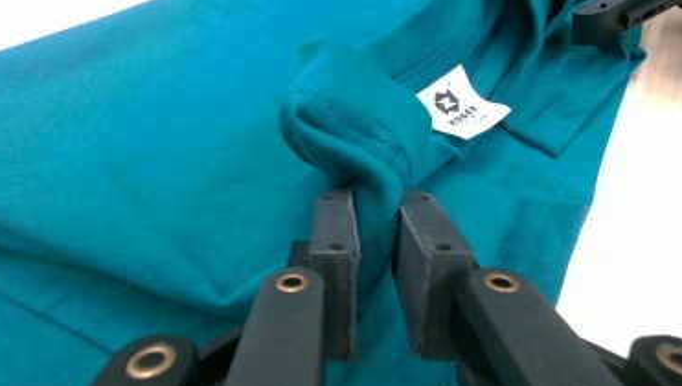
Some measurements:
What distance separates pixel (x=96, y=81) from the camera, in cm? 17.6
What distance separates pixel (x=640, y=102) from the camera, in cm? 19.8
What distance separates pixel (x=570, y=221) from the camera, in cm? 15.3
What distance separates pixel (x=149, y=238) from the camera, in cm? 12.9
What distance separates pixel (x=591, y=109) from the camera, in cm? 19.0
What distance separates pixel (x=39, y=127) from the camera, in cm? 15.5
